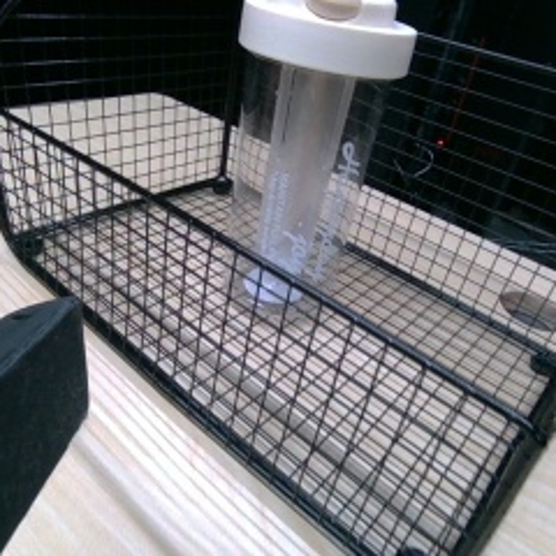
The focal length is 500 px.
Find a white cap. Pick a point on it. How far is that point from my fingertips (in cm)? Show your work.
Where the fingertips would meet: pixel (309, 316), depth: about 11.2 cm
White cap: pixel (357, 45), depth: about 21.3 cm
Ahead = object depth - fingertip depth = 21.3 - 11.2 = 10.1 cm
Right of the fingertips: about 2.9 cm
Down from the fingertips: about -10.8 cm
Total distance = sqrt(ahead^2 + right^2 + down^2) = sqrt(10.1^2 + 2.9^2 + (-10.8)^2) = 15.1 cm
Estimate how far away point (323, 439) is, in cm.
24.7
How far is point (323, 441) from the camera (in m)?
0.237
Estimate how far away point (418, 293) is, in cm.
36.7
